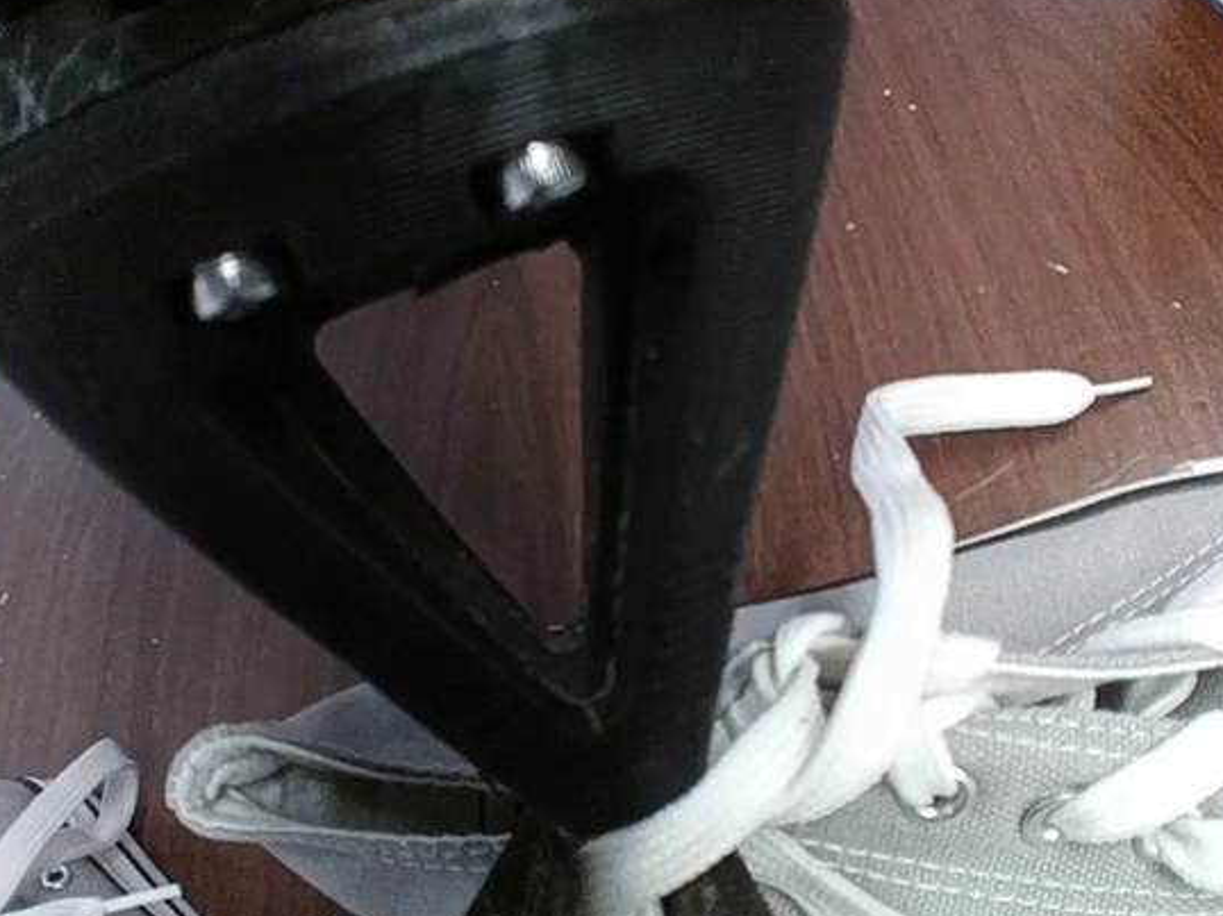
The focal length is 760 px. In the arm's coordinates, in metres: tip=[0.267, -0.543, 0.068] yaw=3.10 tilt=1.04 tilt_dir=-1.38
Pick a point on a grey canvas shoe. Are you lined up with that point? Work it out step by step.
Grey canvas shoe: at (1028, 748)
Spot straight below the gripper: (618, 839)
Error right in the picture ≈ 0.054 m
Error up in the picture ≈ 0.005 m
Picture right, in the arm's axes = (cos(yaw), sin(yaw)) = (cos(3.10), sin(3.10)) = (-0.999, 0.042)
Picture up, in the arm's axes = (-sin(yaw), cos(yaw)) = (-0.042, -0.999)
Move = error right · picture right + error up · picture up = 0.054 · (-0.999, 0.042) + 0.005 · (-0.042, -0.999) = (-0.054, -0.003) m
New position = tip + move = (0.267, -0.543) + (-0.054, -0.003) = (0.213, -0.546) m
Length of the move = √((-0.054)² + (-0.003)²) = 0.054 m
Lined up (within 0.02 m)? 0.054 ≥ 0.02, so no
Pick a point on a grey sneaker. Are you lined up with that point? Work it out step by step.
Grey sneaker: at (28, 869)
Spot straight below the gripper: (618, 839)
Error right in the picture ≈ -0.140 m
Error up in the picture ≈ -0.023 m
Picture right, in the arm's axes = (cos(yaw), sin(yaw)) = (cos(3.10), sin(3.10)) = (-0.999, 0.042)
Picture up, in the arm's axes = (-sin(yaw), cos(yaw)) = (-0.042, -0.999)
Move = error right · picture right + error up · picture up = -0.140 · (-0.999, 0.042) + (-0.023) · (-0.042, -0.999) = (0.141, 0.017) m
New position = tip + move = (0.267, -0.543) + (0.141, 0.017) = (0.408, -0.526) m
Length of the move = √(0.141² + 0.017²) = 0.142 m
Lined up (within 0.02 m)? 0.142 ≥ 0.02, so no
